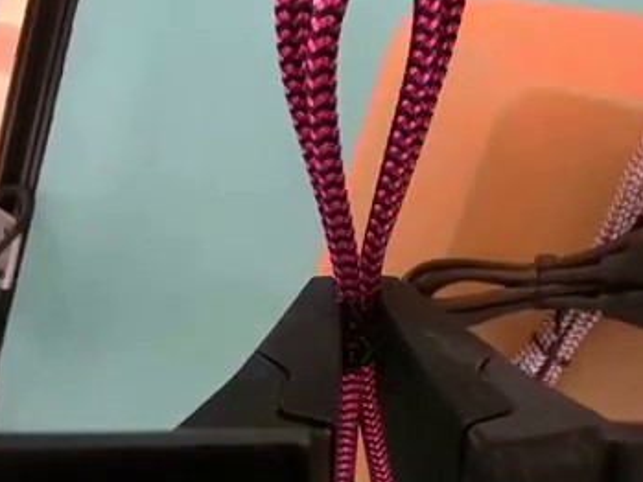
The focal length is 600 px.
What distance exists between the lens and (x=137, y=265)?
38.4 cm

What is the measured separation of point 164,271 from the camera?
1.203 ft

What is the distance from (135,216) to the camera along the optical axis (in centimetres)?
39.2

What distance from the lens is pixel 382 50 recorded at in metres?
0.286

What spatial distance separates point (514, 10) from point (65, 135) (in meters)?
0.349

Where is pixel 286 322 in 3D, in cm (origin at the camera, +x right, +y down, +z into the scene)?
(-0.5, 1.2, 8.7)

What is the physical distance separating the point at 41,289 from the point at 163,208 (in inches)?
5.86

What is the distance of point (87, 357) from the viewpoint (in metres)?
0.406

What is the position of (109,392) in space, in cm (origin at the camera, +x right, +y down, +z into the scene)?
(-13.5, 9.6, 38.7)

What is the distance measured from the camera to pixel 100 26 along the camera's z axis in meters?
0.446

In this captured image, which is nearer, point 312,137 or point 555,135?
point 312,137

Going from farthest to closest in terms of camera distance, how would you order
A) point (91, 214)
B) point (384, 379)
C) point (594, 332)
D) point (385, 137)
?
1. point (91, 214)
2. point (385, 137)
3. point (594, 332)
4. point (384, 379)

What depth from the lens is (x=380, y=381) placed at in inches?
3.63

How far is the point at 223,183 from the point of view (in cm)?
34.4

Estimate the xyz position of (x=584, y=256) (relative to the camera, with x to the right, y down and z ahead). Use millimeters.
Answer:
(86, 5, 200)

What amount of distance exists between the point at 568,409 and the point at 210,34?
35.0cm

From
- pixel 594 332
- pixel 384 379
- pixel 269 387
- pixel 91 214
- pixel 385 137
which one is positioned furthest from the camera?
pixel 91 214

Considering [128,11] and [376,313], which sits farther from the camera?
[128,11]

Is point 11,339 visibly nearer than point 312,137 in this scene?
No

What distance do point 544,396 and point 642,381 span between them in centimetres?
16.3

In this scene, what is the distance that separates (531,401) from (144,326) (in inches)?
13.29

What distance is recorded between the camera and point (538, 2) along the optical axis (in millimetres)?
241

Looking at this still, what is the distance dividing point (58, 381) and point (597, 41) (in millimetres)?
392
